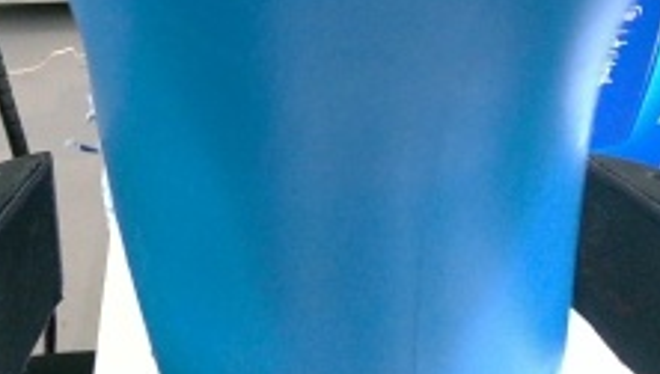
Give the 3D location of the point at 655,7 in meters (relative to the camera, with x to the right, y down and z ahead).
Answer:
(0.158, -0.089, 0.332)

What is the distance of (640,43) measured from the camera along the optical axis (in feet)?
1.132

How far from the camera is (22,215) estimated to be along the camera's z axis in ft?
0.262

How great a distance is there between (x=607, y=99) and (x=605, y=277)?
0.305 metres

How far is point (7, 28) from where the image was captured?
1.959 meters

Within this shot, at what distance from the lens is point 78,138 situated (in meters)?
1.533

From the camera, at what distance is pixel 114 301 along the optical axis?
342 mm

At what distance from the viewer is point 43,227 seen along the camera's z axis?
87 millimetres

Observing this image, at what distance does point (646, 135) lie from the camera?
0.390 metres

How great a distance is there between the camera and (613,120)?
379 millimetres

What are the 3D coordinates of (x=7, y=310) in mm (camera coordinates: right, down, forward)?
(-39, 15, 76)

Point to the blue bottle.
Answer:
(337, 120)
